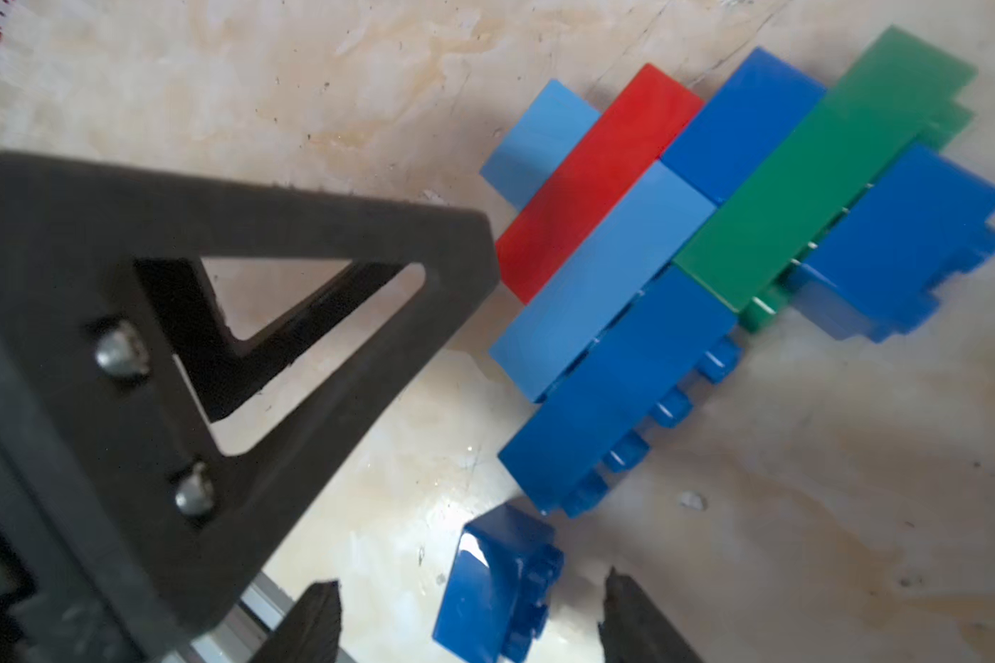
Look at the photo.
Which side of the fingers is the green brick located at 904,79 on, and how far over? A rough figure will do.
right by 4 inches
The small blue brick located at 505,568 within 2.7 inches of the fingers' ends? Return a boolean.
true
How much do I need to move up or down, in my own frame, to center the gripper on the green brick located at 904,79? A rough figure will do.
up by 4 inches
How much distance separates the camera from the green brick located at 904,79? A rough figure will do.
4 inches
